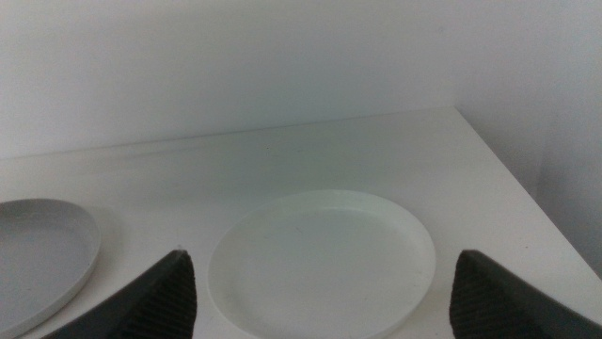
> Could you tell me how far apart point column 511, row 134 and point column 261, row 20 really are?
410 millimeters
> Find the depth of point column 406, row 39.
581 millimeters
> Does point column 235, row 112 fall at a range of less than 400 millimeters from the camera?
No
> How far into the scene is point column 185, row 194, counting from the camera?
501 millimeters
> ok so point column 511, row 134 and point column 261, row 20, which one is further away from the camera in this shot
Point column 511, row 134
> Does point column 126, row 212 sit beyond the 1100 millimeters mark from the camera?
No
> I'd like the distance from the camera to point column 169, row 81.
613 millimeters
